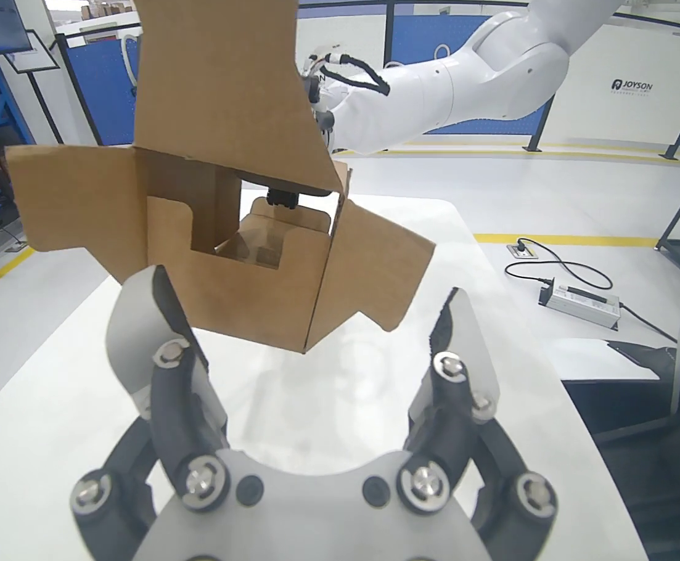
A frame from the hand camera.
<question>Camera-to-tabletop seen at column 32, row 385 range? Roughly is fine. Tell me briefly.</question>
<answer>About 27 centimetres.</answer>
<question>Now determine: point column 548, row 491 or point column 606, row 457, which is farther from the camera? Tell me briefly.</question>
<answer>Looks like point column 606, row 457.</answer>
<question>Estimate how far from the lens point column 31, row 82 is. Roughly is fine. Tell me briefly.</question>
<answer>Roughly 188 centimetres.</answer>
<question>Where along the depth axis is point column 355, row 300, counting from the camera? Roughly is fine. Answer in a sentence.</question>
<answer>Point column 355, row 300 sits about 13 centimetres away.</answer>
